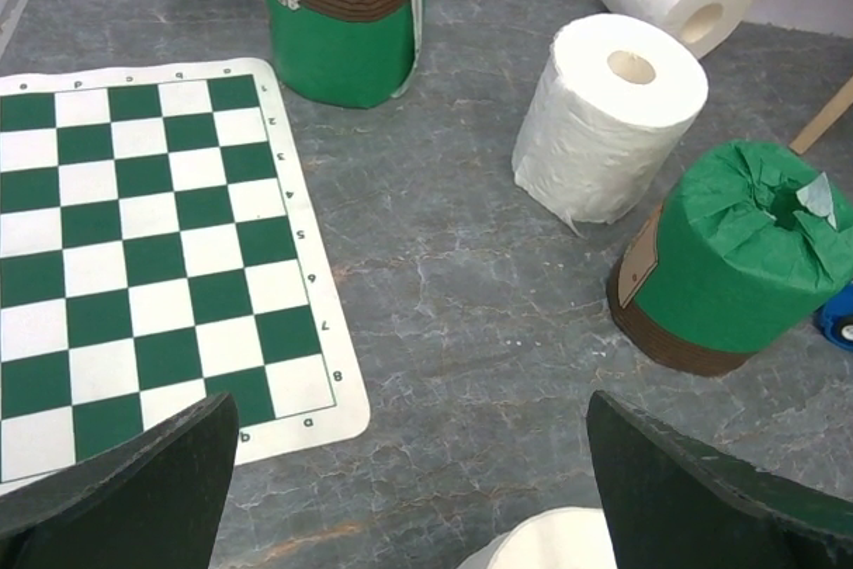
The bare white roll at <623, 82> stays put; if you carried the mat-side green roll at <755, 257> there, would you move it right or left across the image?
left
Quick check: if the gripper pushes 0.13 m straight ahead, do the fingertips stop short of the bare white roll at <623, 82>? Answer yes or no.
yes
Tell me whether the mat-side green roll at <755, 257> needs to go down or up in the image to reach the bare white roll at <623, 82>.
up
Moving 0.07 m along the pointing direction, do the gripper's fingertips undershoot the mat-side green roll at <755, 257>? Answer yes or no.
yes
